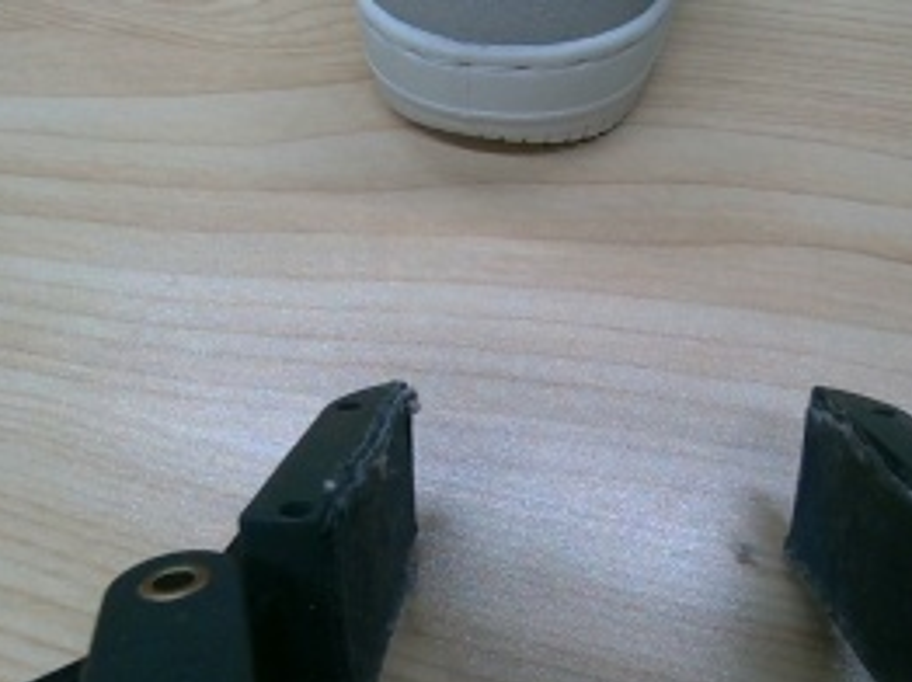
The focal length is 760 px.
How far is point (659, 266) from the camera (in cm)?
13.3
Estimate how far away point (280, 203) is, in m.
0.139
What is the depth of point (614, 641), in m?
0.101
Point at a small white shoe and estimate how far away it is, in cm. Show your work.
Location: (516, 71)
Edge pixels: (374, 71), (649, 71)
Size in the image = 649 − 374 = 275 px
Real size ≈ 5.1 cm
Depth = focal length × real size ÷ size in the image = 760 × 5.1 ÷ 275 = 14.1 cm
